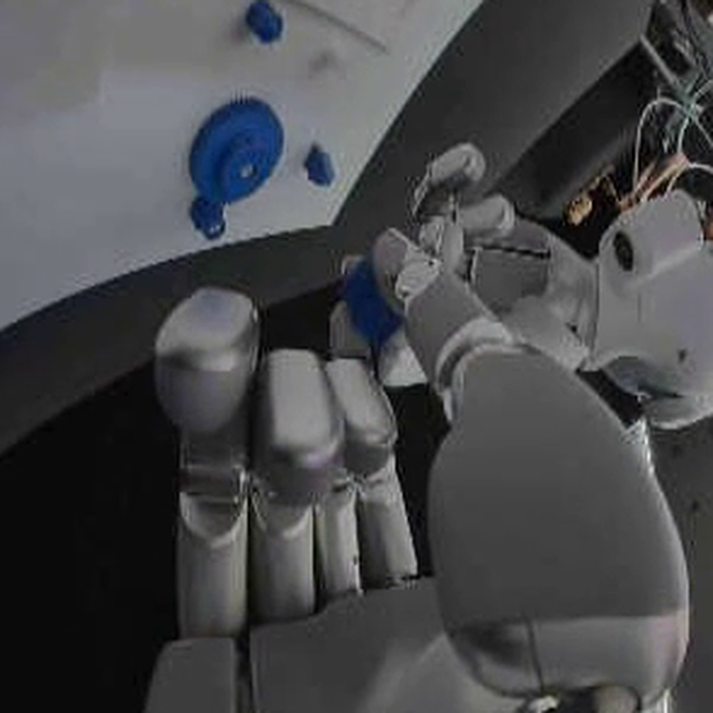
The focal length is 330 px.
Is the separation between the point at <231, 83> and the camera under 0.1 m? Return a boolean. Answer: false
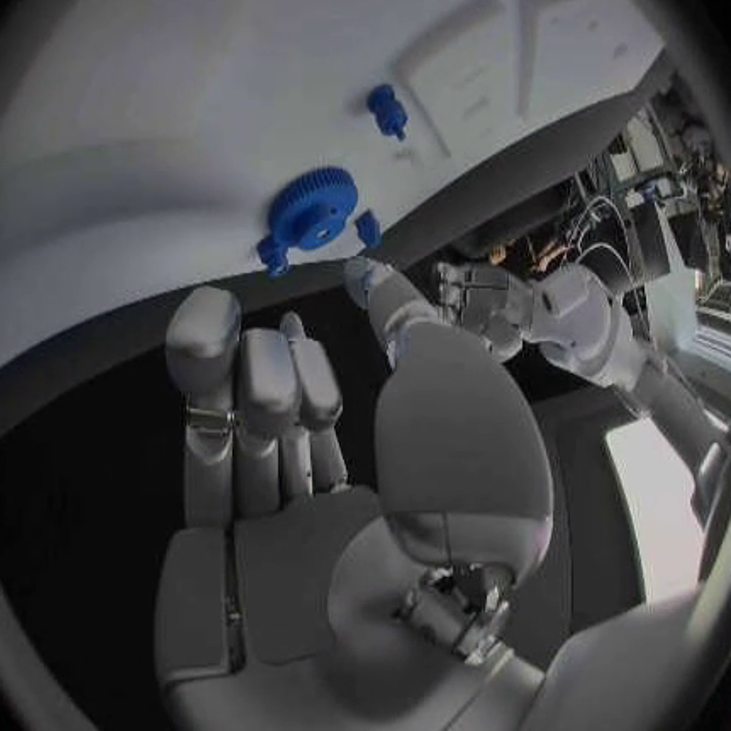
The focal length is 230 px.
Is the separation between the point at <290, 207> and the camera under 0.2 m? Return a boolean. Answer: true
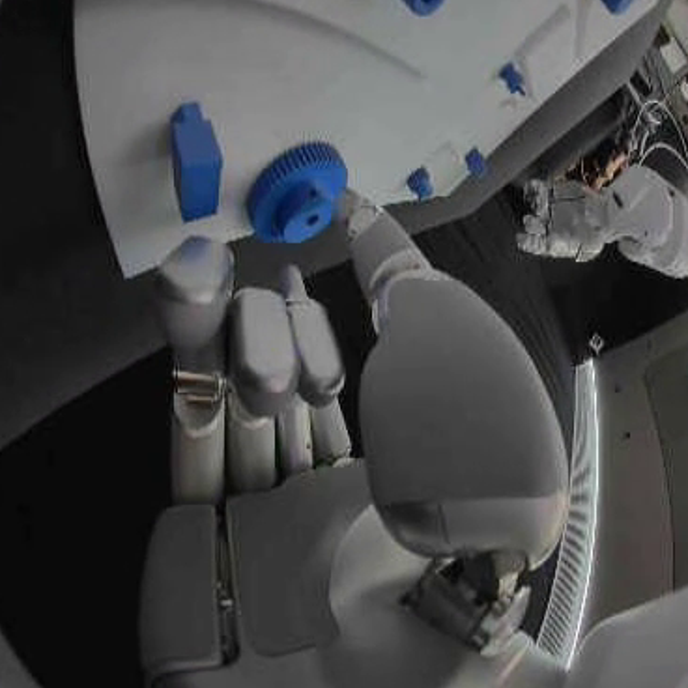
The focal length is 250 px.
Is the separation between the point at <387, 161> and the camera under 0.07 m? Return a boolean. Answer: false
